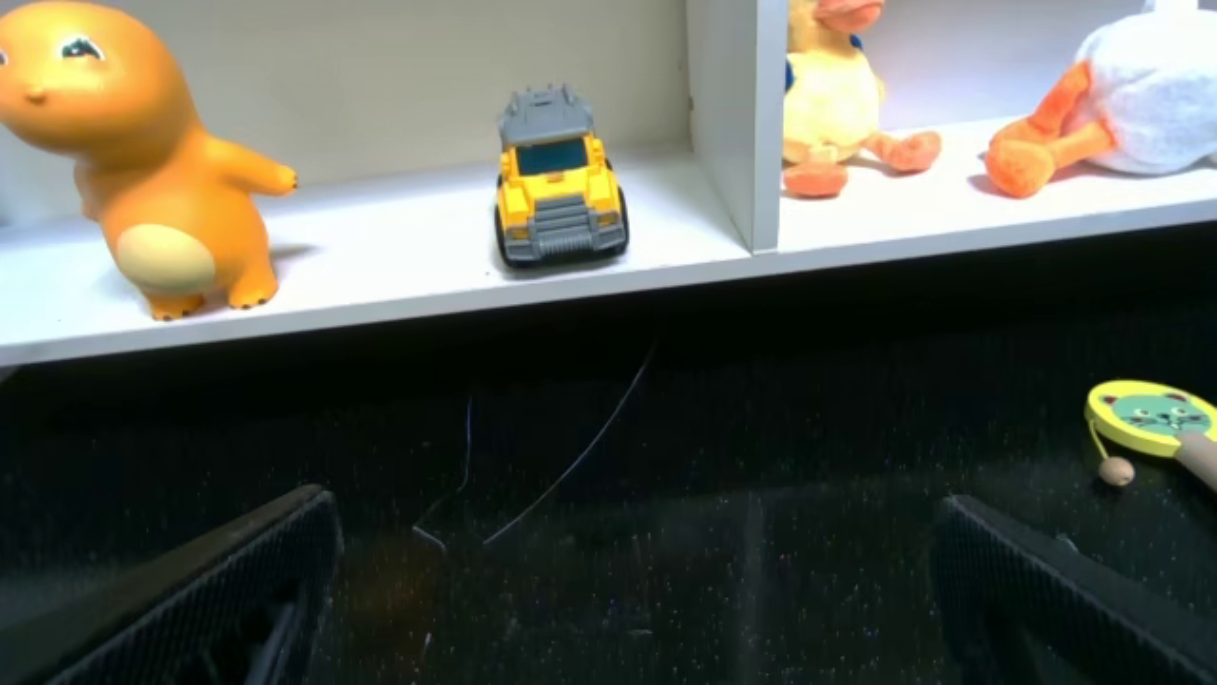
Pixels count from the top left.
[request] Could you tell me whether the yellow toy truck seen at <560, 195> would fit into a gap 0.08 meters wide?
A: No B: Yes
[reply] B: Yes
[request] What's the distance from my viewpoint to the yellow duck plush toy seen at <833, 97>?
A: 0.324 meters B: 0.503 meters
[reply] A: 0.324 meters
